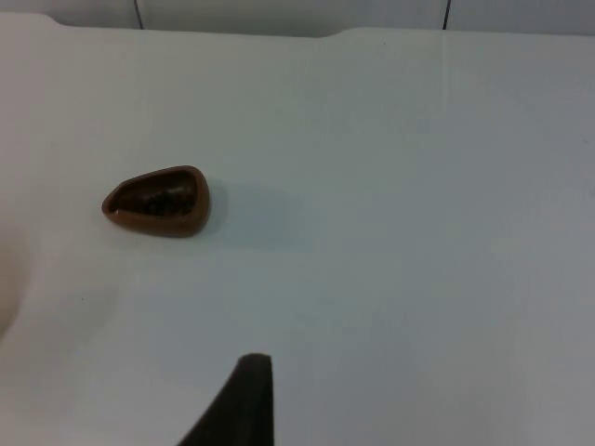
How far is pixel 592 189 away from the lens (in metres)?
0.531

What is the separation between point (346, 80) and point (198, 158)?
202mm

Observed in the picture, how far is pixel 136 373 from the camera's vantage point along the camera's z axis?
1.387 ft

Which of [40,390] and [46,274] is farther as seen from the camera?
[46,274]

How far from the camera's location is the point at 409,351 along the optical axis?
427 millimetres

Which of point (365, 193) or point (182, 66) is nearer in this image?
point (365, 193)

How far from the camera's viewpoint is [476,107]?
614mm

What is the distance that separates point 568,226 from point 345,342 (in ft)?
0.759

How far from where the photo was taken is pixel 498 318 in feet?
1.454

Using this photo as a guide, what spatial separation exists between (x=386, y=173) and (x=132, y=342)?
0.282 metres

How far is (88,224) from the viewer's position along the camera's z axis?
521mm

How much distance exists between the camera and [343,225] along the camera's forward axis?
511mm

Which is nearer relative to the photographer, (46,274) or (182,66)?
(46,274)

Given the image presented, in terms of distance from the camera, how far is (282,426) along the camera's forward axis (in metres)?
0.392

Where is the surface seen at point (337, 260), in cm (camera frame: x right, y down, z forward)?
(3.5, 1.8, 48.5)

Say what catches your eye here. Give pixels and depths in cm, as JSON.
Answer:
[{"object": "cup", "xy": [157, 202], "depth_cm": 52.4}, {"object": "desk", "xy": [390, 185], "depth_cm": 54.2}]

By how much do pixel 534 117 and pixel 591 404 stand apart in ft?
1.050

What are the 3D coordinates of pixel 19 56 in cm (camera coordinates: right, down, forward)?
(-34.1, -22.6, 70.6)
